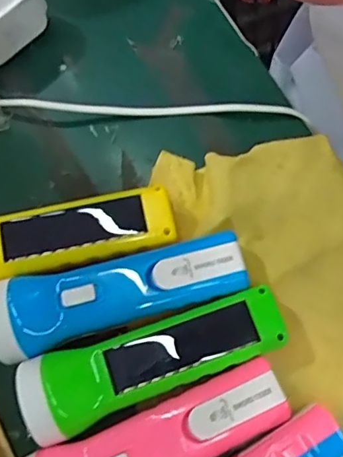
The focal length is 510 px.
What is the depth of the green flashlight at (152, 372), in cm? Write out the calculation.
Edge pixels: (19, 408), (284, 320)
Real size: about 17.5 cm
Size in the image = sqrt((284 - 19)^2 + (408 - 320)^2) = 279 px
Depth = focal length * real size / size in the image = 510 * 17.5 / 279 = 32.0 cm
